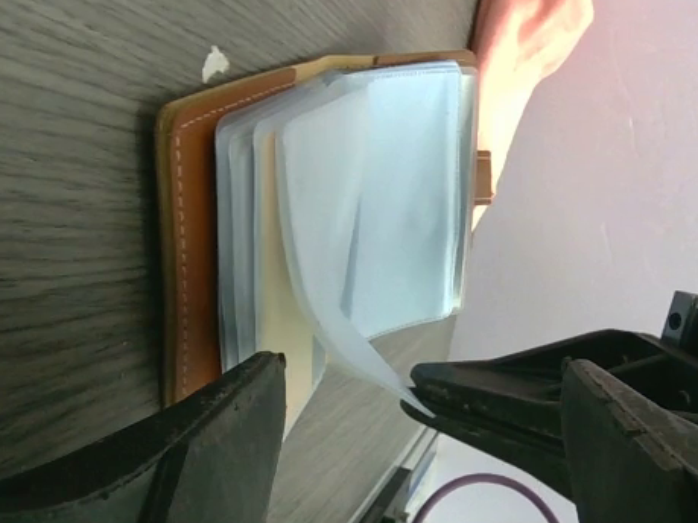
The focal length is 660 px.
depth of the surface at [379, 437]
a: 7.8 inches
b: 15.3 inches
b
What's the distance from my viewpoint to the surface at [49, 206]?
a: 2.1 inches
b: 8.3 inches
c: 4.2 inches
c
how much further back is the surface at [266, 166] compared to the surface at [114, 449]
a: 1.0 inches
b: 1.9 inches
b
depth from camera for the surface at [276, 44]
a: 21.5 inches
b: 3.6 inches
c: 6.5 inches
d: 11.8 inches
c
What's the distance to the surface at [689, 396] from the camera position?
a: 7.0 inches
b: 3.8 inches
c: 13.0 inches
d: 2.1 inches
a
